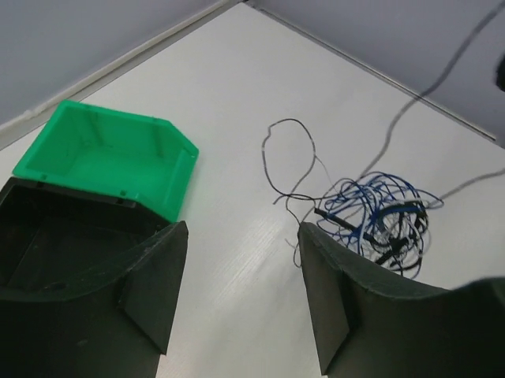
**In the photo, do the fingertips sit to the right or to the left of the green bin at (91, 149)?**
right

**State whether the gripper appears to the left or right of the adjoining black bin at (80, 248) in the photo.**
right

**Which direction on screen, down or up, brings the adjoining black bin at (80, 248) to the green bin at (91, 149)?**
up

